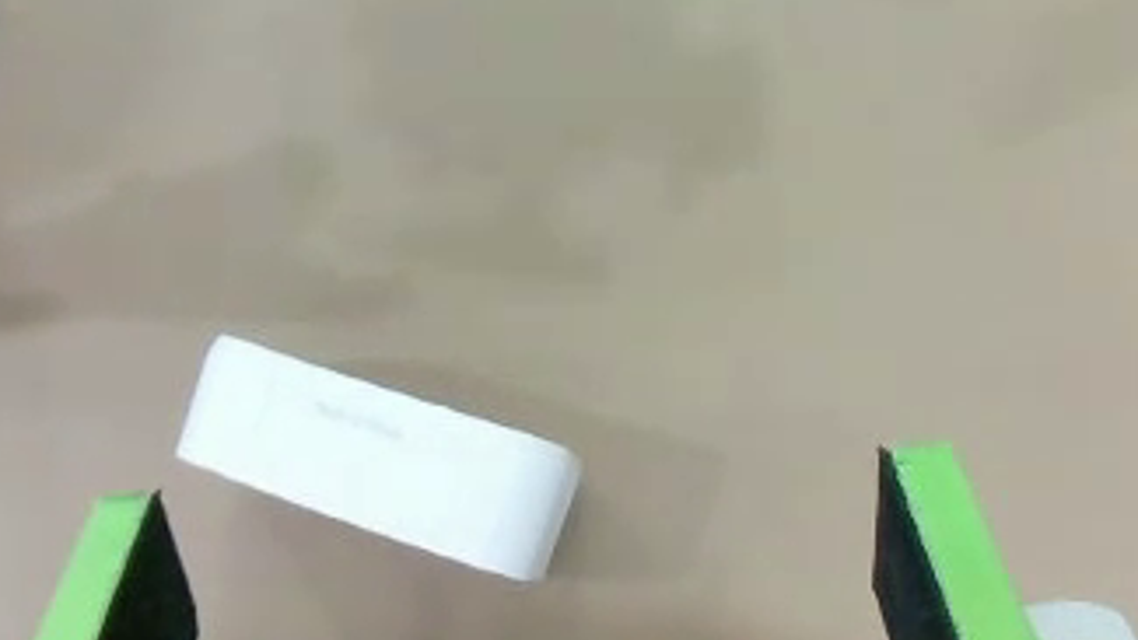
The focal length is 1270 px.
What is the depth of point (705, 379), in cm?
47.9
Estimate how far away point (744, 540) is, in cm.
45.6
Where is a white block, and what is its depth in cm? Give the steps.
Position in the image: (470, 491)
Edge pixels: (193, 398), (562, 521)
Apparent size = sqrt((562 - 193)^2 + (521 - 398)^2) = 389 px
True size: about 13.6 cm
Distance = focal length * true size / apparent size = 1270 * 13.6 / 389 = 44.4 cm
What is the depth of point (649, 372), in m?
0.48
